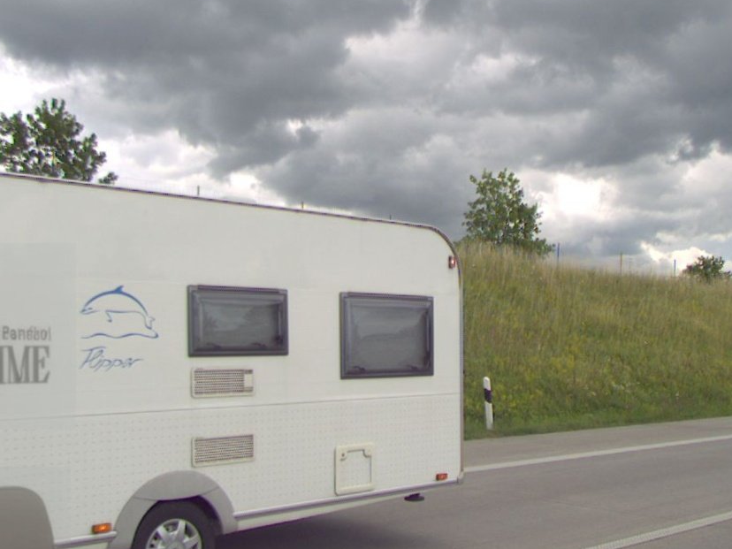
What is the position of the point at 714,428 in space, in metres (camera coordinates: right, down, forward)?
(7.15, 3.04, 17.87)

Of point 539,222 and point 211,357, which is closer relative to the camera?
point 211,357

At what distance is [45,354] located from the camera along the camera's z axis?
486cm

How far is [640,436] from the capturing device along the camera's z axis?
52.5 ft

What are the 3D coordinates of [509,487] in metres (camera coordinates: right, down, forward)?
(1.62, 2.31, 9.73)

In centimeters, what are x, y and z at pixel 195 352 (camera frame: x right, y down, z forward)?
(-107, 47, 548)

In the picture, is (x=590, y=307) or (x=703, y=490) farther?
(x=590, y=307)

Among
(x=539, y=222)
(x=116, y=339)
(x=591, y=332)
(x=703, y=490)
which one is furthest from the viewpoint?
(x=539, y=222)

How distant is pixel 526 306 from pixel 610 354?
3680mm

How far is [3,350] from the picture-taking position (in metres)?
4.95

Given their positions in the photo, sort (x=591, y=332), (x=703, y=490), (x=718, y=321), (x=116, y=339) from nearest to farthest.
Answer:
(x=116, y=339) < (x=703, y=490) < (x=591, y=332) < (x=718, y=321)

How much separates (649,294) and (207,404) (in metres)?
37.6

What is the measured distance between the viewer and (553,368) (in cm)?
2495

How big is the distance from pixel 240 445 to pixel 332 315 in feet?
3.77

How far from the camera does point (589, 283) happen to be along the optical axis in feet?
119

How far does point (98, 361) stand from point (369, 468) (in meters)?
2.21

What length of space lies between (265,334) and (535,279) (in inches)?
1173

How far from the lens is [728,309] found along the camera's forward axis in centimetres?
4290

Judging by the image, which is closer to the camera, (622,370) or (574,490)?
(574,490)

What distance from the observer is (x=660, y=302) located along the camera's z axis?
1534 inches

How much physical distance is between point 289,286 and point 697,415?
17861mm

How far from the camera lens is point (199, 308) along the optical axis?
5.53 metres

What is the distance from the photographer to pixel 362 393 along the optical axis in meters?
6.38
